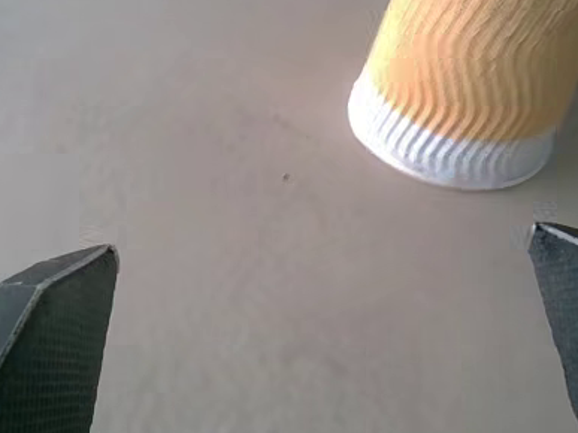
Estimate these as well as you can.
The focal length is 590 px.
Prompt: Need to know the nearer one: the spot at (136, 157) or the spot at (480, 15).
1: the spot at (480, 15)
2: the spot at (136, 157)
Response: 1

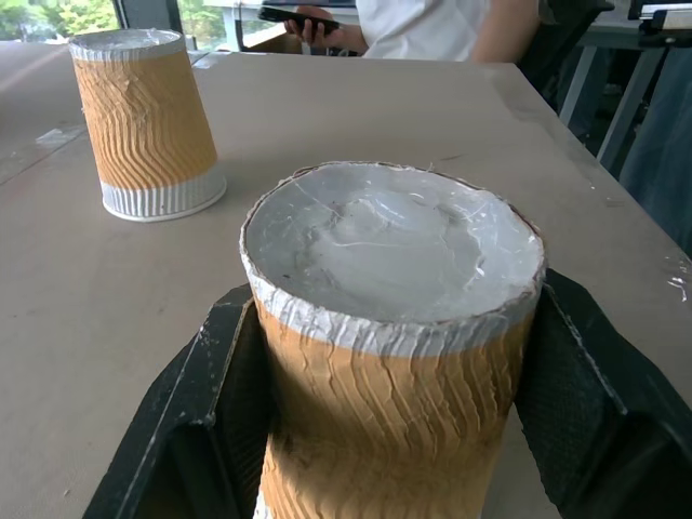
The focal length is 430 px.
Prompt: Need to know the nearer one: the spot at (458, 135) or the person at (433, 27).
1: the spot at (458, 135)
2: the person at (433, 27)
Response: 1

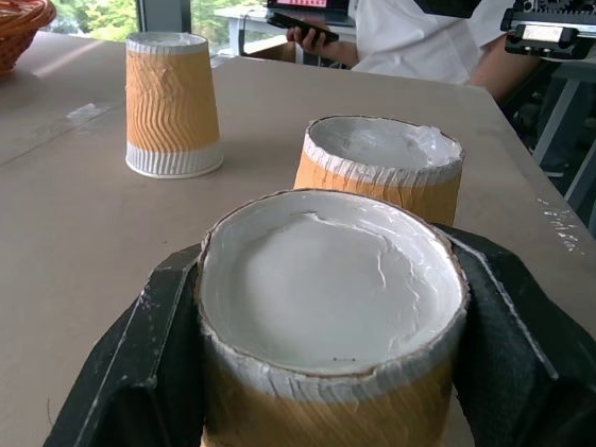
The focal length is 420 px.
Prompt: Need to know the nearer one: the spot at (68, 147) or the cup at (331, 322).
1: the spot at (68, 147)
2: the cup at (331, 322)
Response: 2

